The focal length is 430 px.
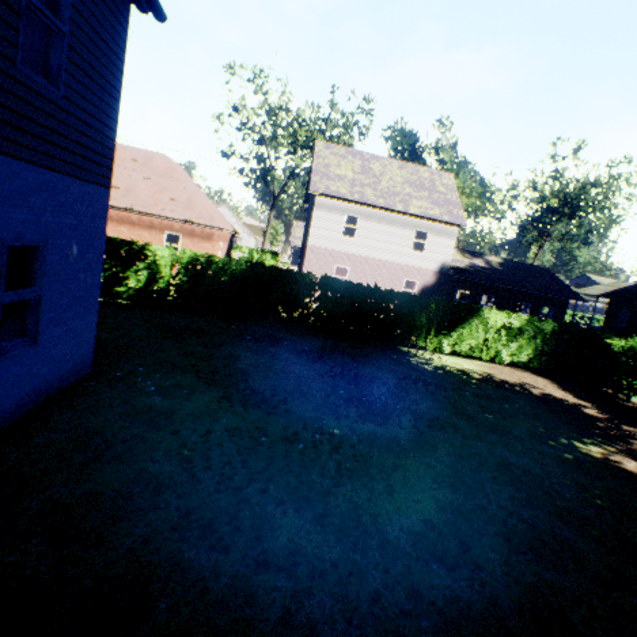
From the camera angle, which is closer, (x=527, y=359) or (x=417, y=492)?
(x=417, y=492)

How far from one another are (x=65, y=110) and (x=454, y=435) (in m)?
8.59

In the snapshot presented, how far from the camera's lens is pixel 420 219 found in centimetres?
2968

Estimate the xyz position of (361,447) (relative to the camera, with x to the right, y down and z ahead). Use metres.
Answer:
(0.78, 2.24, 7.47)

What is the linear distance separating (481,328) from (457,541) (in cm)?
1340

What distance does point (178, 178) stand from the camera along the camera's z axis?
31.1 metres

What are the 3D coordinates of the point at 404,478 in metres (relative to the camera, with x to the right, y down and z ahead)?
(1.34, 2.48, 6.59)

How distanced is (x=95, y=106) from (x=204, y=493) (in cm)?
620

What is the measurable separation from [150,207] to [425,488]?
2700 centimetres

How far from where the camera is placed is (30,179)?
5.92m

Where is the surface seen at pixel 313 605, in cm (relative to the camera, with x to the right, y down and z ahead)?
(-4, 262, 395)

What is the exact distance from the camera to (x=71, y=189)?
6992 millimetres

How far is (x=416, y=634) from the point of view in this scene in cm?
376

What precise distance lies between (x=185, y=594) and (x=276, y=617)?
827 millimetres

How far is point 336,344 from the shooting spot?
15.9 meters

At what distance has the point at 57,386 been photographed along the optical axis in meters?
7.65

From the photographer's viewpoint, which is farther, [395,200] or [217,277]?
[395,200]

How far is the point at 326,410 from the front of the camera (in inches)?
353

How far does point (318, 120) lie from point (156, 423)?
40.5m

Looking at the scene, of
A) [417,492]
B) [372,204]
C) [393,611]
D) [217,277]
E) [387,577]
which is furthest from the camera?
[372,204]

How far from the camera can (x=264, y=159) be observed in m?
44.1

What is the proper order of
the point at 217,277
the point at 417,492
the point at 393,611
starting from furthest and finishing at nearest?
the point at 217,277 > the point at 417,492 > the point at 393,611

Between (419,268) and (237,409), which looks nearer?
(237,409)
